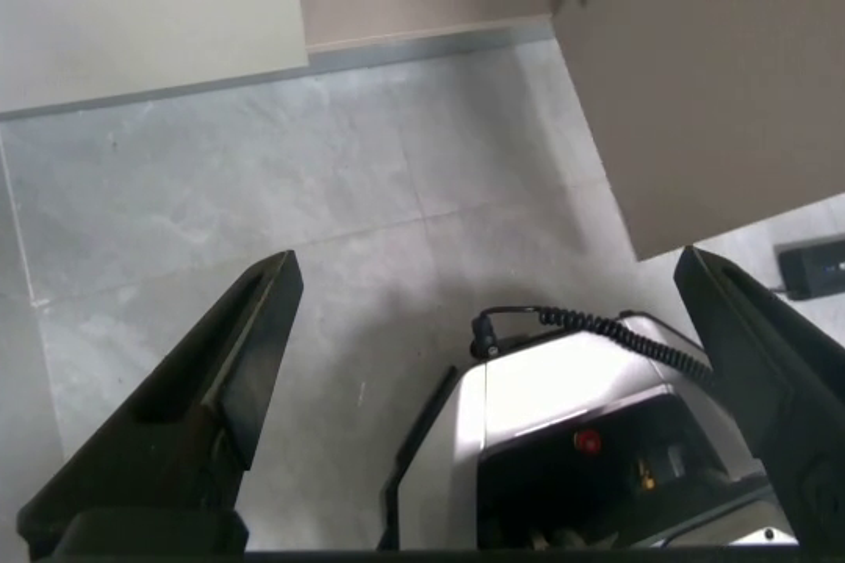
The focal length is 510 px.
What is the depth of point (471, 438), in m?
0.521
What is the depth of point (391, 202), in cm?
77.9
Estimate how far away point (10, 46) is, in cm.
49.7
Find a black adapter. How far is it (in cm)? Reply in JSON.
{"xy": [839, 261], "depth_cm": 87.5}
